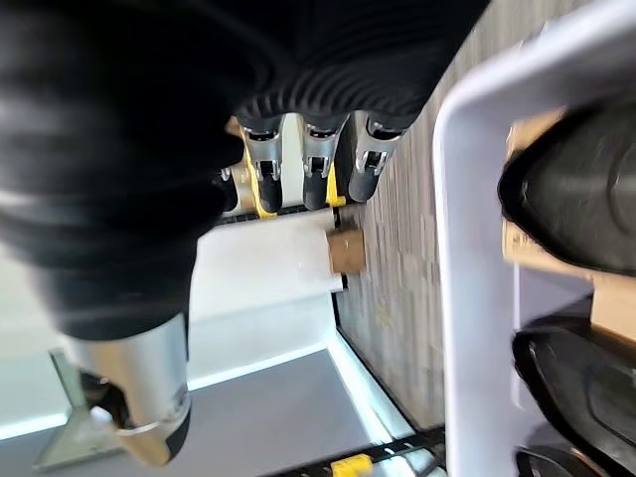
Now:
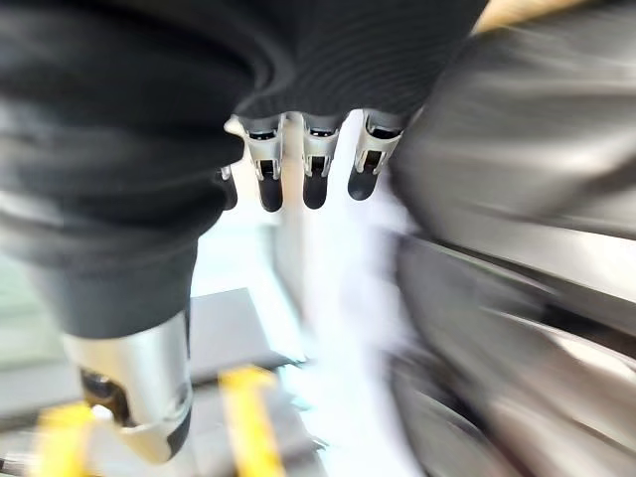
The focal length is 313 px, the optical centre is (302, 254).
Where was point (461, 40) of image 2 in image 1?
on the gripper
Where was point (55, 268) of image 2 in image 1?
on the gripper
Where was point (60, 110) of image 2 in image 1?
on the gripper
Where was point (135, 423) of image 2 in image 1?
on the gripper
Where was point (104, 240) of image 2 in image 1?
on the gripper
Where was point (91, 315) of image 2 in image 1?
on the gripper
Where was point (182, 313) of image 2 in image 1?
on the gripper
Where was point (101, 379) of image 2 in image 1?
on the gripper
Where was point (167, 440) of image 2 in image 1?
on the gripper
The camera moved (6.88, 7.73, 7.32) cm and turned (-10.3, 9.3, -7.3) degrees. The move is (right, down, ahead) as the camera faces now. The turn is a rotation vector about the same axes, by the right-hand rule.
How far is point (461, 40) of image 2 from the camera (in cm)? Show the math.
Match in image 1: it moves with the camera, so can't triangulate
Depth by eye: about 6.5 cm
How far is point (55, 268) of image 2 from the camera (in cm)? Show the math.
Match in image 1: it moves with the camera, so can't triangulate
Depth by eye: about 5.3 cm
